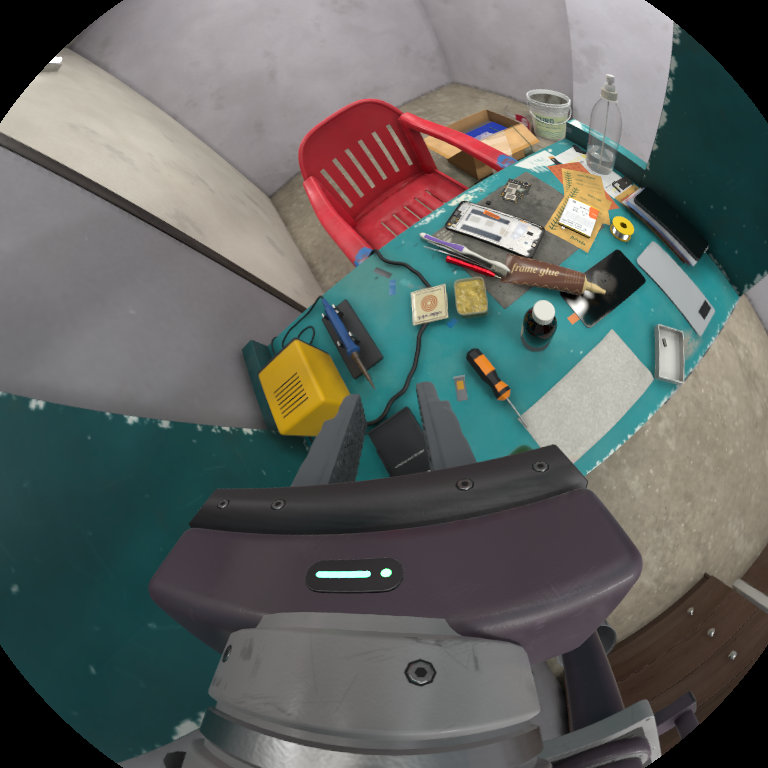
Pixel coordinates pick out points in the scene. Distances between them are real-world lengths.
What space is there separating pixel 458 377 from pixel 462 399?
0.104 feet

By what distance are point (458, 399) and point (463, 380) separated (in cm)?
2.8

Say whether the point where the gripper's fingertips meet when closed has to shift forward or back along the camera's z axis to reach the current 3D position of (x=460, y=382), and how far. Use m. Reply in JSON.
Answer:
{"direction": "forward", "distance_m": 0.198}

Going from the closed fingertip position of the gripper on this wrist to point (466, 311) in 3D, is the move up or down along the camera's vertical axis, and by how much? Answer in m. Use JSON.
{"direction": "up", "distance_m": 0.118}

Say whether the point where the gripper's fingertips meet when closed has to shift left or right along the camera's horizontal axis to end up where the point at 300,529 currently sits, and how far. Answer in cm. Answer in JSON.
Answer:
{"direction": "left", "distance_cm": 2.5}

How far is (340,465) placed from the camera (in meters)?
0.11

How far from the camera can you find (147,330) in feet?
1.03

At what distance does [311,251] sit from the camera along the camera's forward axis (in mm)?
1633

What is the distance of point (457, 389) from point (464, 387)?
0.034 feet

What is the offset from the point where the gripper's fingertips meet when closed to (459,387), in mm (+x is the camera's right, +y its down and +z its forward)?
(101, -9, 197)

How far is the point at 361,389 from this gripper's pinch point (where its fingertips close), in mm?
261

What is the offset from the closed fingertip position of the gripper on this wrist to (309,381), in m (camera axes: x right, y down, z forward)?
(-0.104, -0.017, 0.179)

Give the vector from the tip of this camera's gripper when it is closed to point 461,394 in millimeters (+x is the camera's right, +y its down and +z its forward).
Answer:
(103, 1, 195)

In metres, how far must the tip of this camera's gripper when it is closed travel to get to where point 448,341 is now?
0.25

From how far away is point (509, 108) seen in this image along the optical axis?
1.26 m

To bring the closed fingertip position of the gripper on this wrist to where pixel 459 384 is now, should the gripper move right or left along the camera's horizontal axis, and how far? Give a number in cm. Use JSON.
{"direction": "right", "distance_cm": 10.1}

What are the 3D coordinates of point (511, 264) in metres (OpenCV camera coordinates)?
(0.198, -0.185, 0.376)

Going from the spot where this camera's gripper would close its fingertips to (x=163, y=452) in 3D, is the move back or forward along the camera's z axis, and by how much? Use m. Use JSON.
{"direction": "forward", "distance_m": 0.035}

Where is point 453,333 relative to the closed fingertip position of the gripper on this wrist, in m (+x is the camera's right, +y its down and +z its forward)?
(0.098, -0.088, 0.215)

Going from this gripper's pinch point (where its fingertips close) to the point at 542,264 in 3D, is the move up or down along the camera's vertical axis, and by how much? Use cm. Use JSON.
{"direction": "up", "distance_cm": 19.2}
